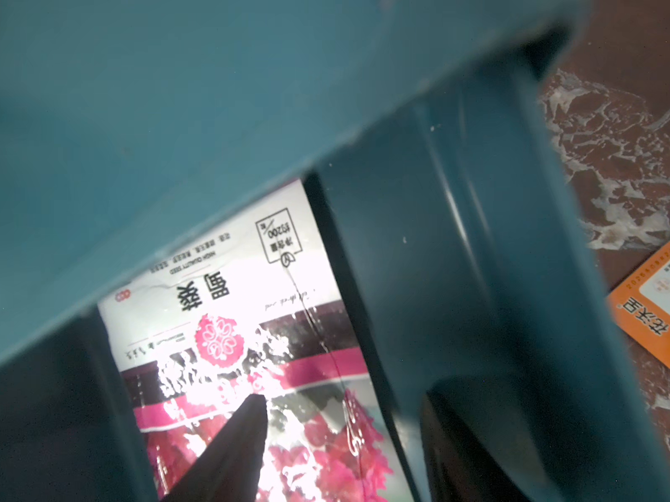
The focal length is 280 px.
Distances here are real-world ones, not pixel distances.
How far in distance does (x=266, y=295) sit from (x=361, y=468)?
0.220 ft

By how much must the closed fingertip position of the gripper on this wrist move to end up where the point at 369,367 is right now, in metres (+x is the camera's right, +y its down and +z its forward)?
(0.009, -0.011, 0.005)

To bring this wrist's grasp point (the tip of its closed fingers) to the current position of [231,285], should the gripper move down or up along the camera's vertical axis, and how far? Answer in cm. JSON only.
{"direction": "up", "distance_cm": 3.7}

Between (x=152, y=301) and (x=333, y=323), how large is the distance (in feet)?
0.26

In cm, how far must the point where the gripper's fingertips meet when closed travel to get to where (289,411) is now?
2.4

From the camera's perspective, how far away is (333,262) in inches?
4.02

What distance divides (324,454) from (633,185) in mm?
258

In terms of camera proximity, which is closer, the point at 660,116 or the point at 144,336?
the point at 144,336

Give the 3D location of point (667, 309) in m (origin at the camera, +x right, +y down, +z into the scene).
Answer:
(0.227, 0.037, 0.187)

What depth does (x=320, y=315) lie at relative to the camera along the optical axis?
0.10 metres

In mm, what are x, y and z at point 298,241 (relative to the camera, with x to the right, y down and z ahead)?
(-13, -3, 101)

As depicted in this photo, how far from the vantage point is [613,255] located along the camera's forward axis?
0.20m

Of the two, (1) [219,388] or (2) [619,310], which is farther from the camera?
(2) [619,310]

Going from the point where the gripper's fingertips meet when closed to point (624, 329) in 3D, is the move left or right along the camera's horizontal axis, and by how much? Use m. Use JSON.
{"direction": "right", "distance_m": 0.203}

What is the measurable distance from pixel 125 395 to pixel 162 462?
32 millimetres

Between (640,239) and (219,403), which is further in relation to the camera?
(640,239)

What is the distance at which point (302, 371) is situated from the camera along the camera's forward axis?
0.10 m

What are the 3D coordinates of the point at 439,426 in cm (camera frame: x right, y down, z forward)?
(2.9, 4.6, 7.9)

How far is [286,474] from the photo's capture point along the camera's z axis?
10.8cm

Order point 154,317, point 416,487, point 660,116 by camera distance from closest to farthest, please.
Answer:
1. point 416,487
2. point 154,317
3. point 660,116

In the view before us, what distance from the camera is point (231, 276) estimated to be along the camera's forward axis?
0.360 feet

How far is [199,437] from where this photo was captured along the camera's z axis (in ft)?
0.39

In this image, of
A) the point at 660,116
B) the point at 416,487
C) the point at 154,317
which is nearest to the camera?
the point at 416,487

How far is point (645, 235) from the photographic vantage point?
191mm

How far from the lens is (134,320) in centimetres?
12.3

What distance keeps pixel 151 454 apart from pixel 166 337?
0.05 m
